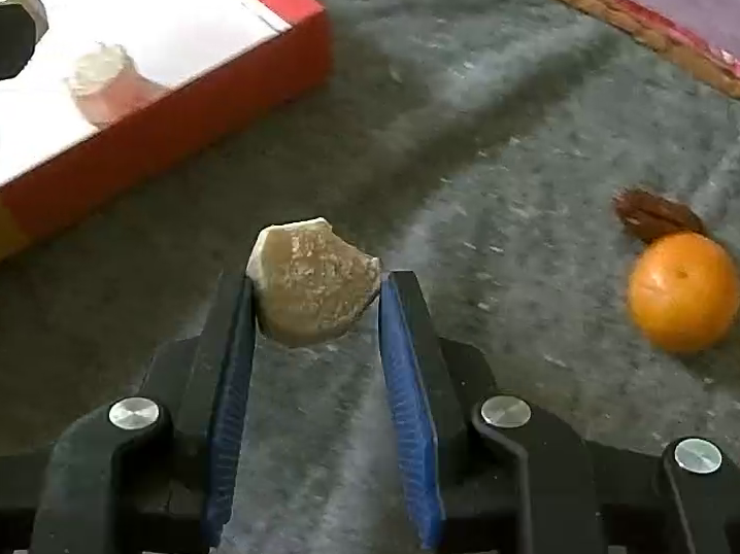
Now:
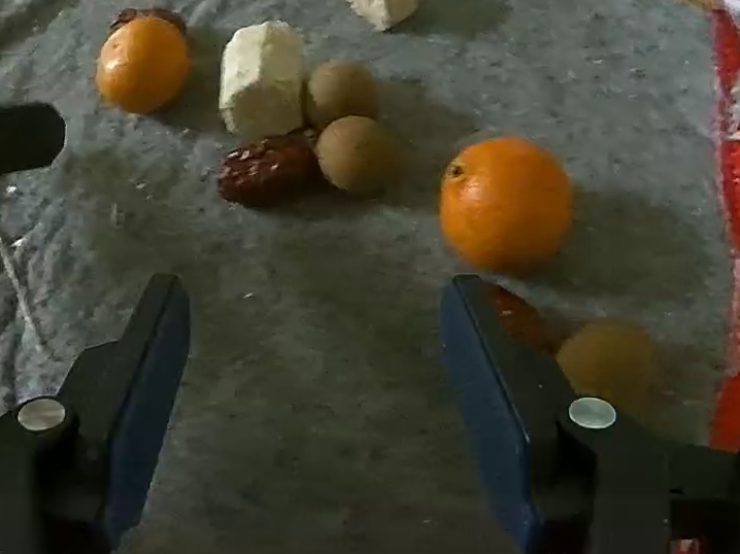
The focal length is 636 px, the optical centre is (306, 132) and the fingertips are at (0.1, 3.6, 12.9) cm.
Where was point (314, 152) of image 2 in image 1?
out of view
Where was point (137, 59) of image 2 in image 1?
[712, 302]
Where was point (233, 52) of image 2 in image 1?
out of view
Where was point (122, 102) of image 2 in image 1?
[660, 337]
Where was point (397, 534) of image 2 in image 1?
out of view
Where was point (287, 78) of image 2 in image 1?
out of view
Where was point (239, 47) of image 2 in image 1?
out of view
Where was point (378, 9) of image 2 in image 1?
out of view
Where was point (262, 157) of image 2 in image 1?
out of view
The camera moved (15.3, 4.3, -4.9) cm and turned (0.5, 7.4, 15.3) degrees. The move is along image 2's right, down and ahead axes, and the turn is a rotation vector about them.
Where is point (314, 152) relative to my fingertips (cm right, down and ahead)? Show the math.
In image 1: out of view, so can't triangulate
Depth by eye ≈ 18.4 cm
Right of the camera = (x - centre x) · depth / focal length = (314 - 306) · 18.4 / 636 = 0.2 cm
Down from the camera = (y - centre y) · depth / focal length = (152 - 132) · 18.4 / 636 = 0.6 cm
From the fingertips = (right, down, depth) - fingertips = (0.2, 0.6, 18.4) - (0.1, 3.6, 12.9) = (0.1, -3.0, 5.5) cm
Would the fingertips close on that exact spot? no
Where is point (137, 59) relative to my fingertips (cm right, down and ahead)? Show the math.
In image 1: (712, 302)
Lens distortion: too large to triangulate
Depth by eye ≈ 20.2 cm
Right of the camera ≈ -5.5 cm
Down from the camera ≈ -2.4 cm
From the fingertips = (right, down, depth) - fingertips = (-5.5, -2.4, 20.2) - (0.1, 3.6, 12.9) = (-5.6, -6.0, 7.3) cm
Would the fingertips close on that exact spot? no
